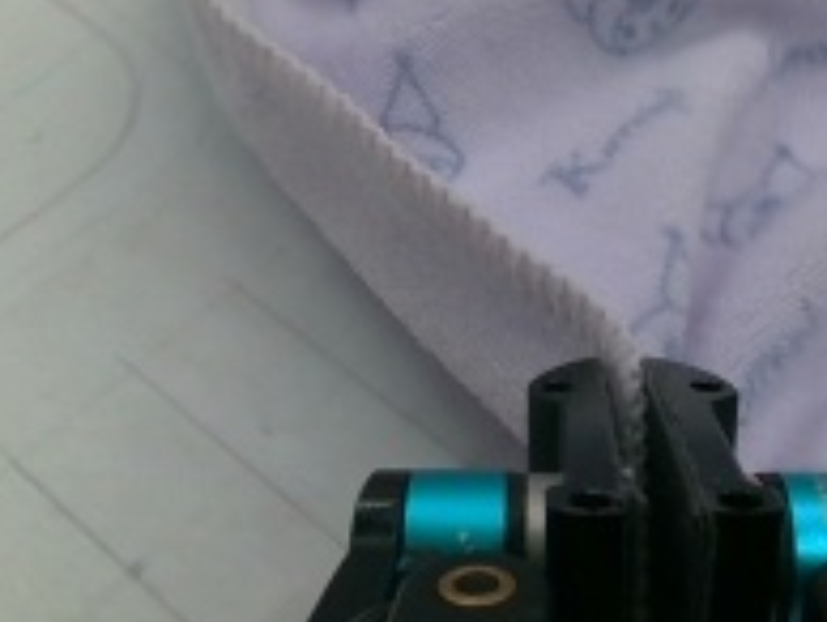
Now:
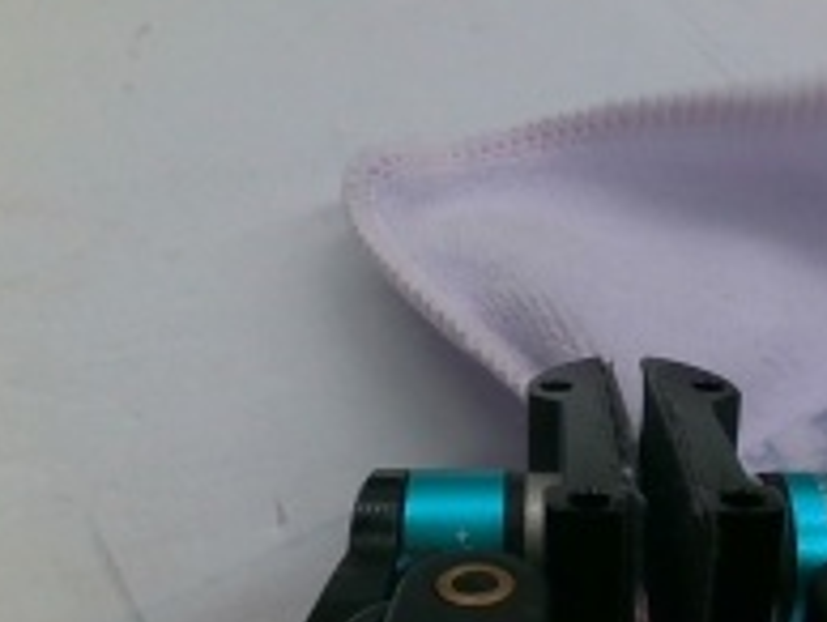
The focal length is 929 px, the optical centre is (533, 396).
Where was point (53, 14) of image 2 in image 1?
out of view
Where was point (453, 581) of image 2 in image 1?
on the gripper
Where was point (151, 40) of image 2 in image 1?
out of view
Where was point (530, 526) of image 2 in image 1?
on the gripper
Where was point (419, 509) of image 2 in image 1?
on the gripper
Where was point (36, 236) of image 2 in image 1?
out of view
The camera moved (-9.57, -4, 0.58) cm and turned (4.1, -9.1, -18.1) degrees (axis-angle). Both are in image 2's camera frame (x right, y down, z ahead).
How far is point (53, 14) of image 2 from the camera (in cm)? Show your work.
In image 1: out of view, so can't triangulate
Estimated depth ≈ 18.3 cm
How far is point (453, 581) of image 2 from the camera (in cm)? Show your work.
In image 1: it moves with the camera, so can't triangulate
Estimated depth ≈ 7.3 cm
